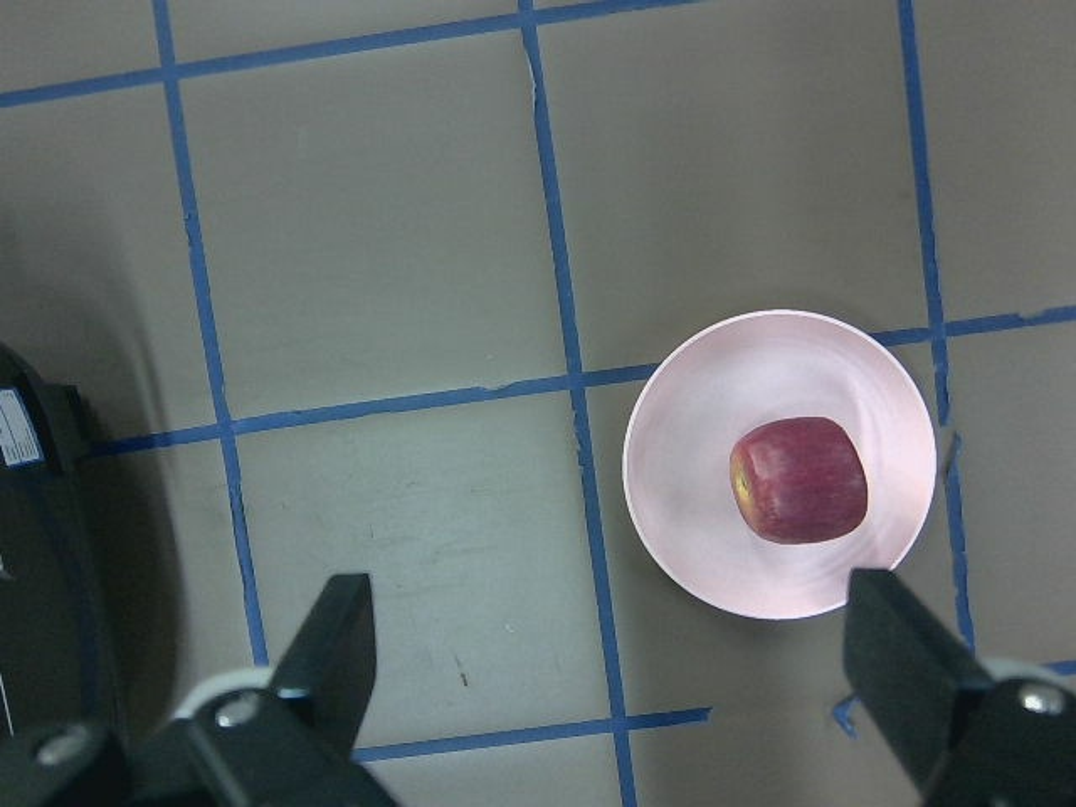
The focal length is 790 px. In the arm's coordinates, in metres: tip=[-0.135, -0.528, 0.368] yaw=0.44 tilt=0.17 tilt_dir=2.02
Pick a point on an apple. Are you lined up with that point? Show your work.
Apple: at (802, 481)
Spot straight below the gripper: (583, 437)
Offset right in the image: about 0.123 m
Offset up in the image: about -0.019 m
Image right, in the arm's axes = (cos(yaw), sin(yaw)) = (cos(0.44), sin(0.44)) = (0.905, 0.426)
Image up, in the arm's axes = (-sin(yaw), cos(yaw)) = (-0.426, 0.905)
Move = offset right * image right + offset up * image up = 0.123 * (0.905, 0.426) + (-0.019) * (-0.426, 0.905) = (0.119, 0.035) m
New position = tip + move = (-0.135, -0.528) + (0.119, 0.035) = (-0.016, -0.493) m
Distance to move = sqrt(0.119^2 + 0.035^2) = 0.124 m
Lined up (within 0.02 m)? 0.124 >= 0.02, so no
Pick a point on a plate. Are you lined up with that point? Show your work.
Plate: at (706, 538)
Spot straight below the gripper: (583, 437)
Offset right in the image: about 0.080 m
Offset up in the image: about -0.067 m
Image right, in the arm's axes = (cos(yaw), sin(yaw)) = (cos(0.44), sin(0.44)) = (0.905, 0.426)
Image up, in the arm's axes = (-sin(yaw), cos(yaw)) = (-0.426, 0.905)
Move = offset right * image right + offset up * image up = 0.080 * (0.905, 0.426) + (-0.067) * (-0.426, 0.905) = (0.101, -0.027) m
New position = tip + move = (-0.135, -0.528) + (0.101, -0.027) = (-0.034, -0.555) m
Distance to move = sqrt(0.101^2 + (-0.027)^2) = 0.105 m
Lined up (within 0.02 m)? 0.105 >= 0.02, so no
